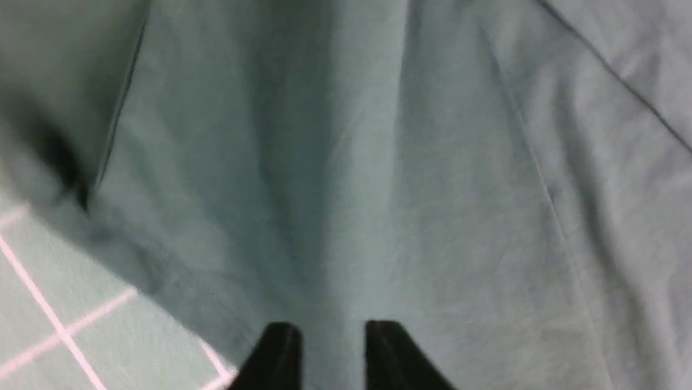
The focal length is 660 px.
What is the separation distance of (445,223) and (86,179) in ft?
0.459

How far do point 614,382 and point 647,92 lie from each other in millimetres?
122

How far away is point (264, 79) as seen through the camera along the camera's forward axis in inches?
10.08

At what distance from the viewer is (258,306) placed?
0.253m

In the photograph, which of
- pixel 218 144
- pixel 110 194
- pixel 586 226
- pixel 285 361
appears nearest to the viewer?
pixel 285 361

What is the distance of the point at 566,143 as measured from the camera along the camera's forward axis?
0.281m

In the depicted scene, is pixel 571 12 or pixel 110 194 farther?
pixel 571 12

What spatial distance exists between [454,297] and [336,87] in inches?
3.84

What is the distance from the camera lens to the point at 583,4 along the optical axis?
0.283m

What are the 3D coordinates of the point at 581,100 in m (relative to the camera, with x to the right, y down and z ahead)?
(0.097, -0.039, 0.282)

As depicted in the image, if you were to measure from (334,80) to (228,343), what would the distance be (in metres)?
0.107

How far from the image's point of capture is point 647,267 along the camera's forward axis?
0.937 feet

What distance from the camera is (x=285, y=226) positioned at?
0.247m

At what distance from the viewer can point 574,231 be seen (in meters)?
0.280

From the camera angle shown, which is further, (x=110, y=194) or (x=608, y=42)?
(x=608, y=42)

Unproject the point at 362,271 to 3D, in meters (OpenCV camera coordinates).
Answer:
(0.006, 0.028, 0.245)

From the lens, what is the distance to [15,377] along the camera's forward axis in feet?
0.780

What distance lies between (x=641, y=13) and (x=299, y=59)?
14.8 cm

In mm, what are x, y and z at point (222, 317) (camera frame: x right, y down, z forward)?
(-47, 47, 251)

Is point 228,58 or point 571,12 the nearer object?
point 228,58

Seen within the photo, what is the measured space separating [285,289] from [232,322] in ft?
0.081

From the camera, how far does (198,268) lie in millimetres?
245

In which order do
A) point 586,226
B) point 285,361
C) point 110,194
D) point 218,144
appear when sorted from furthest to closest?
point 586,226 > point 218,144 > point 110,194 > point 285,361
